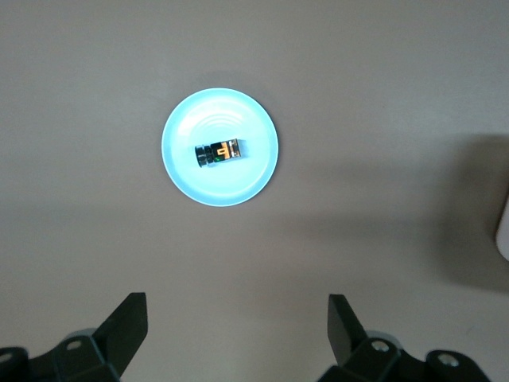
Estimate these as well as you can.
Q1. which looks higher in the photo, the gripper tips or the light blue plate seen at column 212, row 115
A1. the light blue plate seen at column 212, row 115

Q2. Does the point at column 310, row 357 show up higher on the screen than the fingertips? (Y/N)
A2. N

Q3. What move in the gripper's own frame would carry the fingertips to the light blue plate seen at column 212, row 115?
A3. 60 mm to the left, then 157 mm up, then 338 mm forward

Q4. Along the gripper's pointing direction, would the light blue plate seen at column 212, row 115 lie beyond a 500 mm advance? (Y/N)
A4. N

